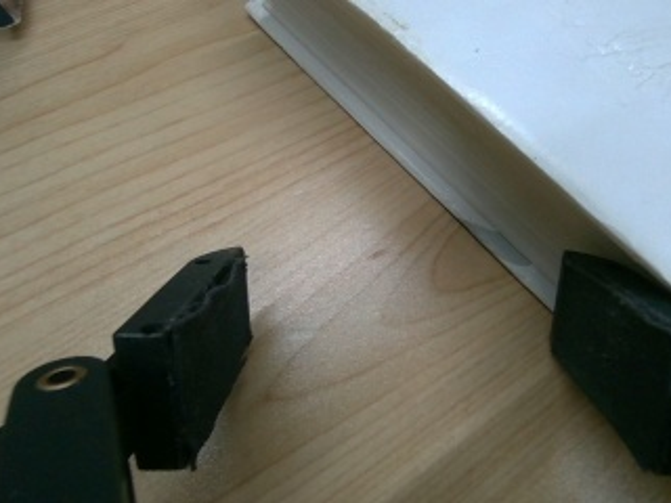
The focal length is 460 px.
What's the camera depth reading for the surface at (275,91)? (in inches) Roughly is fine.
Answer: roughly 6 in
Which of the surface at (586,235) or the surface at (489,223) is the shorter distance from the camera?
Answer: the surface at (586,235)
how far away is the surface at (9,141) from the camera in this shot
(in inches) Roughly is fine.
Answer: roughly 5 in
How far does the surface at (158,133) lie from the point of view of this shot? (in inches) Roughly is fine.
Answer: roughly 5 in
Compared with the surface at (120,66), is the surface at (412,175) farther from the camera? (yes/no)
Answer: no
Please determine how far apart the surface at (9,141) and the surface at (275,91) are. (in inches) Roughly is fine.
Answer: roughly 3 in
